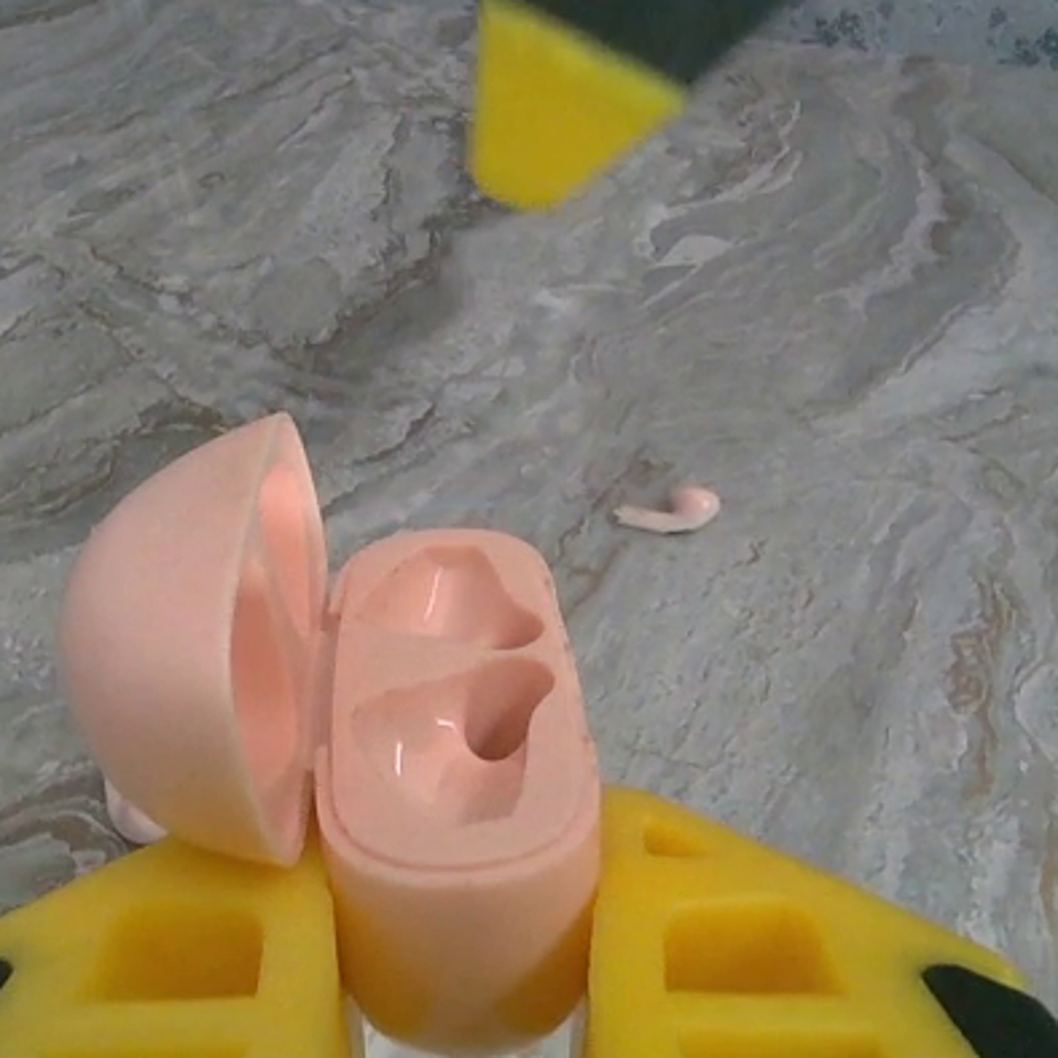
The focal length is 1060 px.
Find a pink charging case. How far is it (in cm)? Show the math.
Location: (409, 699)
Edges: (130, 495), (589, 908)
Span in pixels = sqrt((589 - 130)^2 + (908 - 495)^2) = 617 px
Physical span: about 4.4 cm
Distance from the camera = focal length * physical span / span in pixels = 1060 * 4.4 / 617 = 7.6 cm
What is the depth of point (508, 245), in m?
0.457
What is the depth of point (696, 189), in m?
0.482
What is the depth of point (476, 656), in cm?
8.6
